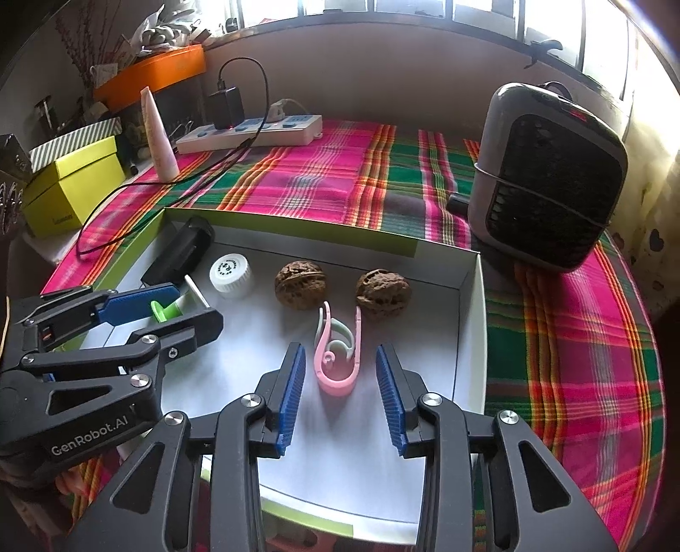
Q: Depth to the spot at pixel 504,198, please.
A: 14.3 cm
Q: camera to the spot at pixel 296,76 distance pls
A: 38.4 cm
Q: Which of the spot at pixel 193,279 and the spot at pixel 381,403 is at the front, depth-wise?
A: The spot at pixel 381,403
